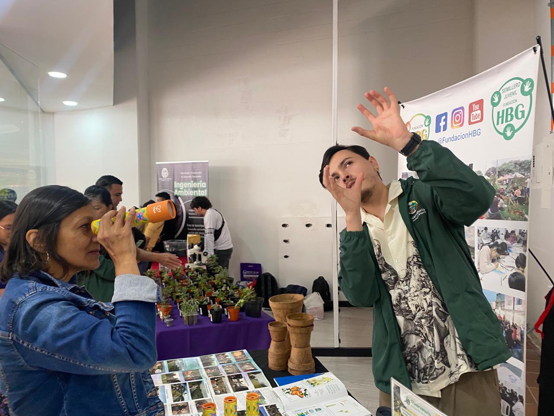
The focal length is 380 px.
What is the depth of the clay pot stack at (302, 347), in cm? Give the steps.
Edges: (299, 312), (301, 374)
Actual size ~ 25.3 cm
Apparent size = sqrt((301 - 299)**2 + (374 - 312)**2) = 62 px
Depth = focal length * actual size / apparent size = 380 * 25.3 / 62 = 155.1 cm
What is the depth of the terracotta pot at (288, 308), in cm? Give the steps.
Edges: (269, 304), (303, 304)
Actual size ~ 15.8 cm
Apparent size = 303 - 269 = 34 px
Depth = focal length * actual size / apparent size = 380 * 15.8 / 34 = 176.6 cm
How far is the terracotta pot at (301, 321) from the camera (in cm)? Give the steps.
Edges: (286, 320), (314, 320)
Actual size ~ 11.3 cm
Apparent size = 314 - 286 = 28 px
Depth = focal length * actual size / apparent size = 380 * 11.3 / 28 = 153.4 cm
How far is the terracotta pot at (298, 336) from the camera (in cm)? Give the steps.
Edges: (287, 327), (313, 327)
Actual size ~ 10.6 cm
Apparent size = 313 - 287 = 26 px
Depth = focal length * actual size / apparent size = 380 * 10.6 / 26 = 154.9 cm
